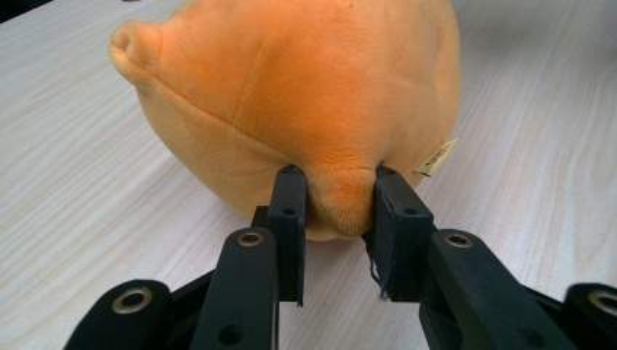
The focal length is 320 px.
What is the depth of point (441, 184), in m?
0.173
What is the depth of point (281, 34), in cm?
11.0
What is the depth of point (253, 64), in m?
0.112
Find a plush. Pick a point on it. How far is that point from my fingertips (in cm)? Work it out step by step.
Where the fingertips would meet: pixel (335, 196), depth: about 11.4 cm
Plush: pixel (309, 83), depth: about 11.0 cm
Forward = object depth - fingertip depth = 11.0 - 11.4 = -0.4 cm
Right of the fingertips: about -0.9 cm
Down from the fingertips: about -3.9 cm
Total distance = sqrt(forward^2 + right^2 + down^2) = sqrt((-0.4)^2 + (-0.9)^2 + (-3.9)^2) = 4.0 cm
